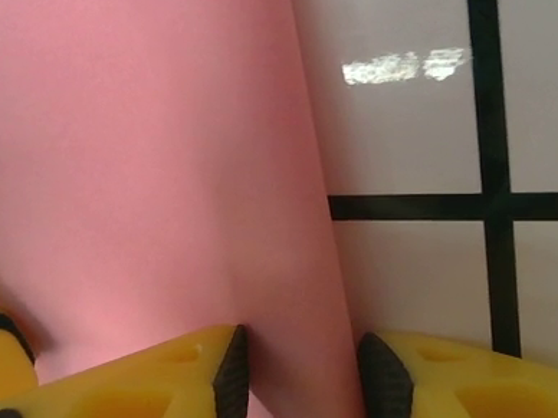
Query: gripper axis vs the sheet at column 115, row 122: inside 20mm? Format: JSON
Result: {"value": false}
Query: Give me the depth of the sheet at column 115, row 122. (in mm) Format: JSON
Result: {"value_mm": 98}
